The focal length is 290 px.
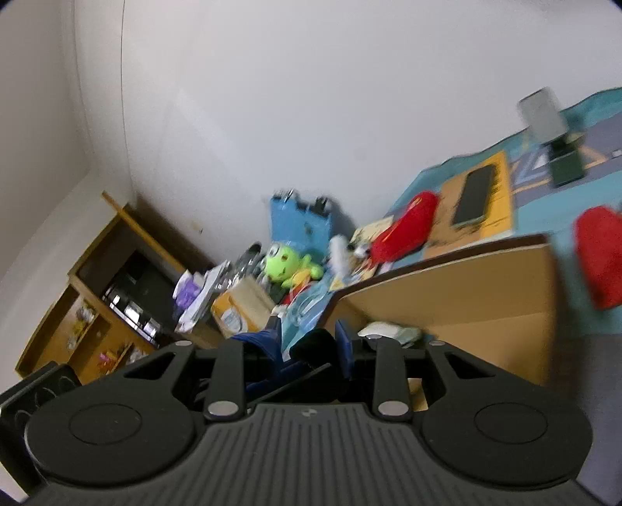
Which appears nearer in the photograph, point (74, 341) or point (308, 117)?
point (308, 117)

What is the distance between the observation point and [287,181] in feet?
3.13

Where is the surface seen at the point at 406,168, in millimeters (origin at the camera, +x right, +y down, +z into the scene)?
(238, -216, 680)

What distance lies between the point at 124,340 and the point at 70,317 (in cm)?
69.3

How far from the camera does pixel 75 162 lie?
6.046 ft

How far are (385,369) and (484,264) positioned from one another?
0.775 feet

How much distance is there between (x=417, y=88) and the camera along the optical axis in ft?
1.64

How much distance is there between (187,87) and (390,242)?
32.67 inches

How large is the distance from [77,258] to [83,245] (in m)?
0.14

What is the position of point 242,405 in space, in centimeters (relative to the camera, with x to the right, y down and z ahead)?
(-1.6, 3.5, 6.0)

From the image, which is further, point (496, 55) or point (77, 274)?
point (77, 274)

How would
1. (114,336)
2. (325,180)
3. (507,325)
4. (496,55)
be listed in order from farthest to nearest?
(114,336), (325,180), (496,55), (507,325)

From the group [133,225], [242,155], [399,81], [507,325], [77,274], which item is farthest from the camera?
[77,274]

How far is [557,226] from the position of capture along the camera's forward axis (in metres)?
0.29

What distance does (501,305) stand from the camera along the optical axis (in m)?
0.27

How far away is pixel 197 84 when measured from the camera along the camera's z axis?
0.78 m

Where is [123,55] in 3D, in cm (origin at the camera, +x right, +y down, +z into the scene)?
(-76.0, -80.8, 77.5)

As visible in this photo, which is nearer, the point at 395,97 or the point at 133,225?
the point at 395,97

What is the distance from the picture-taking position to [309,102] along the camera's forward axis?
66.9 cm

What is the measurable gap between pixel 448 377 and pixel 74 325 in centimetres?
317.9

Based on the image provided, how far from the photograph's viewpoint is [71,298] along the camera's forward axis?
2.07 meters

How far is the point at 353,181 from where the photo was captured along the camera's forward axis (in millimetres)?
808

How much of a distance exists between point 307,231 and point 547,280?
0.80m
